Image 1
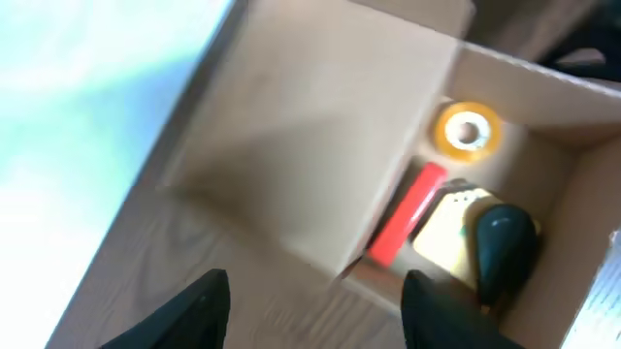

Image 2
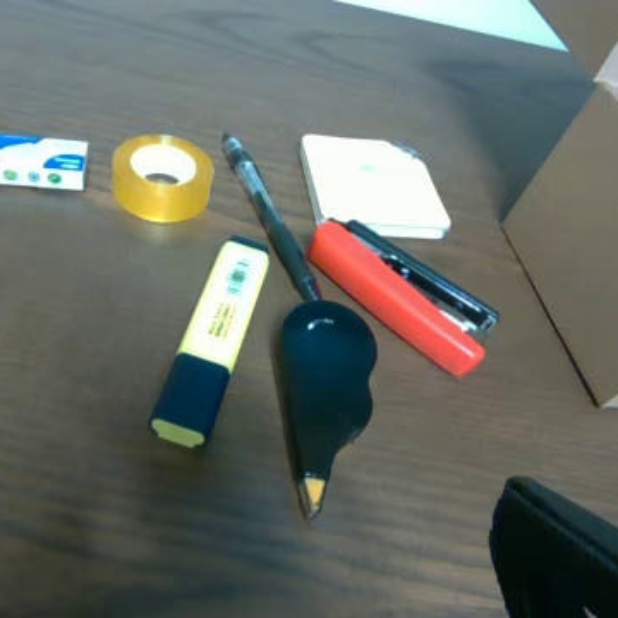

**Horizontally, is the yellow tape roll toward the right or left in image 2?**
left

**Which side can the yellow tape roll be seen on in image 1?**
right

